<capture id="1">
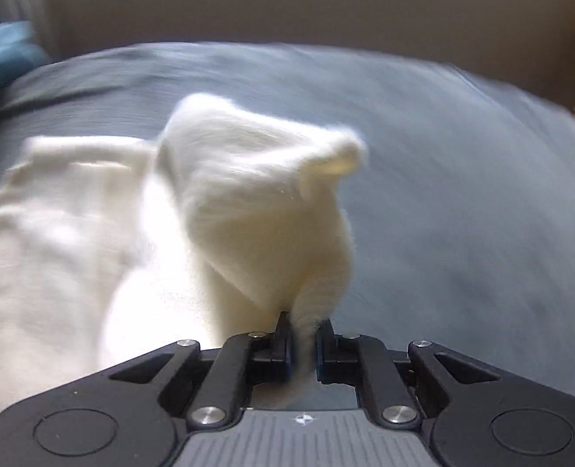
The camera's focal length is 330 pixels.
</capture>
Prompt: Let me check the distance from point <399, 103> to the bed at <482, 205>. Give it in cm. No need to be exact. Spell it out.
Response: nineteen centimetres

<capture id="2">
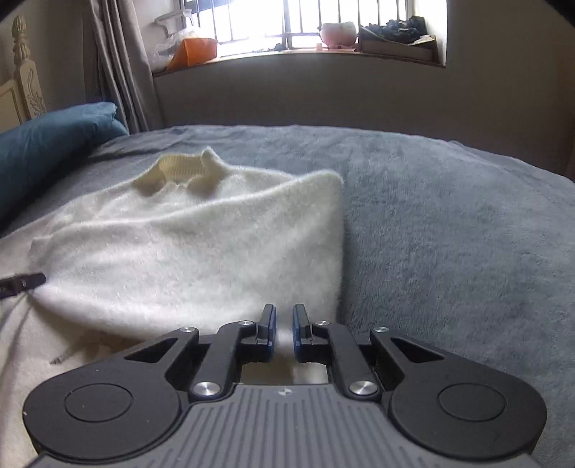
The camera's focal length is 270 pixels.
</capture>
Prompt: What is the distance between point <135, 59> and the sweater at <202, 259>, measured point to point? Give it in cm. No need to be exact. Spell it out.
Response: one hundred forty-one centimetres

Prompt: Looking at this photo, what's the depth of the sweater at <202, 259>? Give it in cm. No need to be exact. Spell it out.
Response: twenty-two centimetres

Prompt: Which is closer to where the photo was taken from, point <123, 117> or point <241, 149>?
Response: point <241, 149>

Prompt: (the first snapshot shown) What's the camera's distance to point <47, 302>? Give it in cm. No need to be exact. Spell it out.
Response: twenty-four centimetres

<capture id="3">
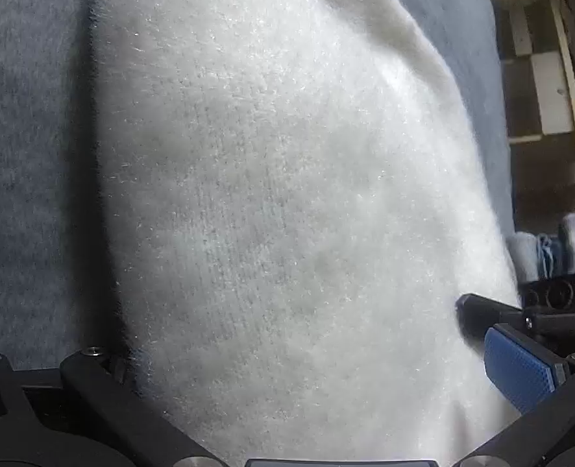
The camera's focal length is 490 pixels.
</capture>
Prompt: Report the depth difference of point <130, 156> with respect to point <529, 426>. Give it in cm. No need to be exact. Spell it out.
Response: five centimetres

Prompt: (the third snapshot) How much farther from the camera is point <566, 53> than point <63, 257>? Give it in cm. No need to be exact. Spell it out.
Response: one hundred twenty centimetres

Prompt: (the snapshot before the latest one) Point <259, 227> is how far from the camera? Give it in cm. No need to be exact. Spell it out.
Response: twenty-four centimetres

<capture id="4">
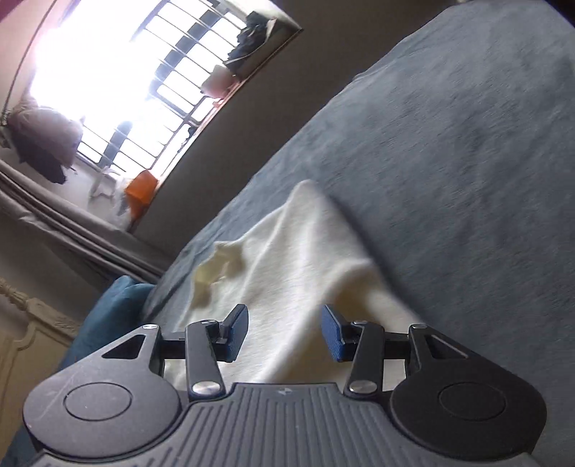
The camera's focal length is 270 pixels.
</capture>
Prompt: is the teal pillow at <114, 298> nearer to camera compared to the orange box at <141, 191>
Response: yes

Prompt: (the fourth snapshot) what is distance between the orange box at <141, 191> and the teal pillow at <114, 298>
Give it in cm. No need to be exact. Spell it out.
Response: eighty-six centimetres

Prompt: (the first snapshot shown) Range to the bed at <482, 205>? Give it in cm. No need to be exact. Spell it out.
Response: thirty-four centimetres

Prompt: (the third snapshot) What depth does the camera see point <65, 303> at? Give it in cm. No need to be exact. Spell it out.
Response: twelve centimetres

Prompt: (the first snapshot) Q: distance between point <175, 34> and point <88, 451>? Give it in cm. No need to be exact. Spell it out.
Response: one hundred thirty centimetres

